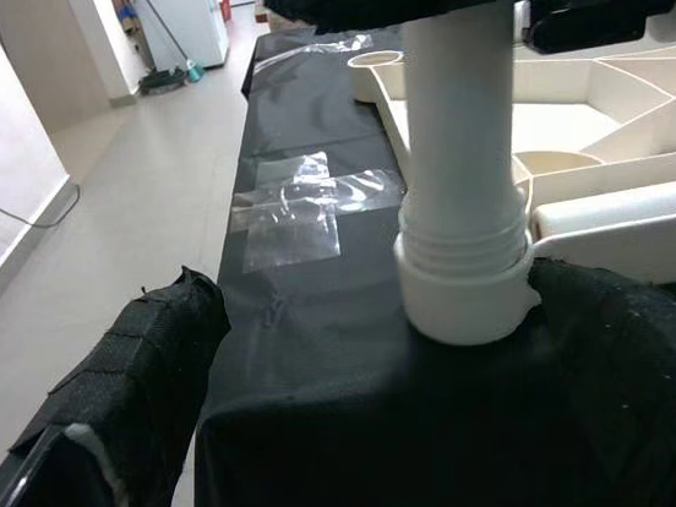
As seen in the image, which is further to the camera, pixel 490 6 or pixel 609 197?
pixel 609 197

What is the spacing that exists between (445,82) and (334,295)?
0.131m

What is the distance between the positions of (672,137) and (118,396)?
35.3cm

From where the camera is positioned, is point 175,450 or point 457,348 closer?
point 175,450

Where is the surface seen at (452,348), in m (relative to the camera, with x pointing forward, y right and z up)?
(0.215, 0.049, -0.041)

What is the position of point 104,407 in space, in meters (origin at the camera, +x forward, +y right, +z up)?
(0.063, -0.029, -0.019)

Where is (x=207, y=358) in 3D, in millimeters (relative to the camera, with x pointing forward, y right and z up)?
(93, -24, -20)

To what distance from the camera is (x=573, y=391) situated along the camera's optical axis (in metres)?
0.087

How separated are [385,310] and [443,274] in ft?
0.177

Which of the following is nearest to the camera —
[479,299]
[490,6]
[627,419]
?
[627,419]

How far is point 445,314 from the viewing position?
20.7 cm

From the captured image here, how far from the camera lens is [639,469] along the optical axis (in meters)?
0.069

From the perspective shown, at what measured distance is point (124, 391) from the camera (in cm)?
6.6

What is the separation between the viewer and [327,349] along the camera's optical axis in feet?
0.743

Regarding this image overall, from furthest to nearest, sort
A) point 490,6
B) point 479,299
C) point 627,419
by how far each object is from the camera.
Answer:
point 479,299 → point 490,6 → point 627,419

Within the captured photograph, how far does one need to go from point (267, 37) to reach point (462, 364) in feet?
2.718

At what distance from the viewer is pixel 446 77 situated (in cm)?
15.6

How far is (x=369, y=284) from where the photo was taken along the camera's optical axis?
262 millimetres

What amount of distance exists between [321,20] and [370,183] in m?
0.239

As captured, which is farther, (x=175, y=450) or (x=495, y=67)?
(x=495, y=67)

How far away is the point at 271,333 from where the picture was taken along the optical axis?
9.47 inches

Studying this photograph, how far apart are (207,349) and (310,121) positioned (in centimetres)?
42.7

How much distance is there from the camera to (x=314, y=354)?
0.225 meters
